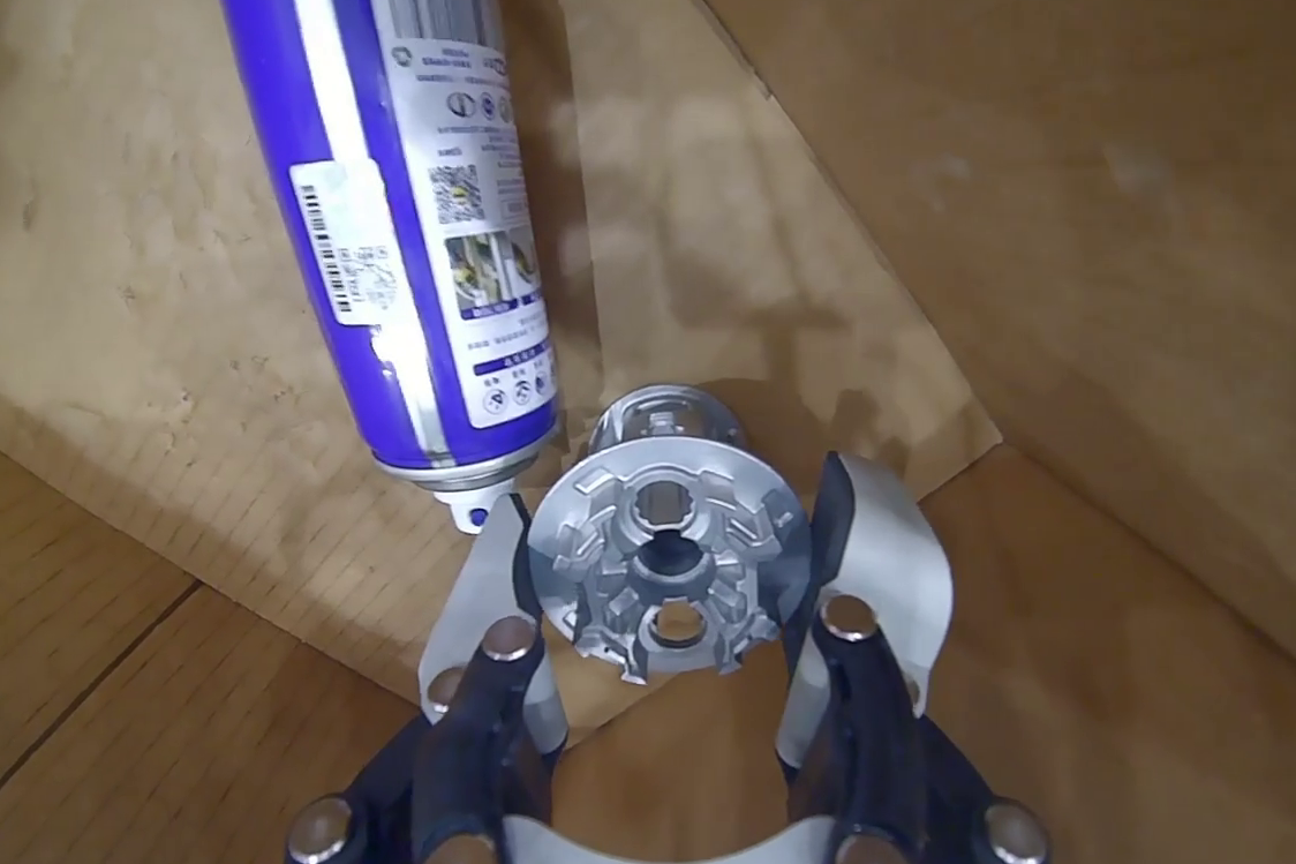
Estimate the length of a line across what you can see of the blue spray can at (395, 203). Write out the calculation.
True span ≈ 4.3 cm
Edge pixels: (287, 229), (524, 174)
Apparent span = sqrt((524 - 287)^2 + (229 - 174)^2) = 243 px
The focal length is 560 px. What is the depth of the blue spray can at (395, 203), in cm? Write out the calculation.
Depth = focal length * true span / apparent span = 560 * 4.3 / 243 = 9.9 cm
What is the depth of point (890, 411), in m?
0.160
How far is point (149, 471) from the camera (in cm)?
15.9
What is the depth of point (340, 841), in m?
0.066
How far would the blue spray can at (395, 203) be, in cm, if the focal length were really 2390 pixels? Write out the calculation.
Depth = focal length * true span / apparent span = 2390 * 4.3 / 243 = 42.3 cm
